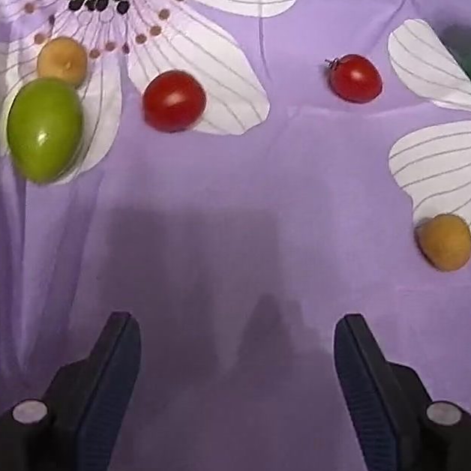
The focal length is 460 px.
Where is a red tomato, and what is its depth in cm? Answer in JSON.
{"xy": [172, 102], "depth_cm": 20.0}
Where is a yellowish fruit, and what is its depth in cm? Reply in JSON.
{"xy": [443, 237], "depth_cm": 20.2}
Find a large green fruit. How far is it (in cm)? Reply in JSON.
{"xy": [47, 112], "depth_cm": 16.4}
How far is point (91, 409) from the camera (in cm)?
7.9
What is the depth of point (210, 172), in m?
0.21
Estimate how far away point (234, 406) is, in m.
0.15
